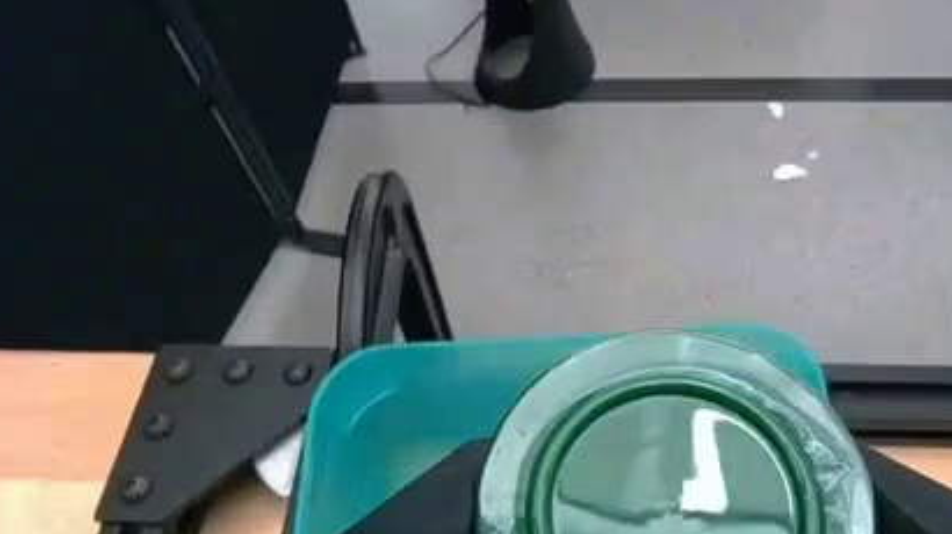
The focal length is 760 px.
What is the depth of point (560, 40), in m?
1.46
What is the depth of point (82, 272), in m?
0.94
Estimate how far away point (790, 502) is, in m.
0.08
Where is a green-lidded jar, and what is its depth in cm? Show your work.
Position in the image: (676, 507)
Edge pixels: (477, 531), (874, 531)
Span in the image = 874 - 477 = 397 px
Physical span ≈ 4.1 cm
Distance from the camera = focal length × physical span / span in the image = 760 × 4.1 / 397 = 7.8 cm
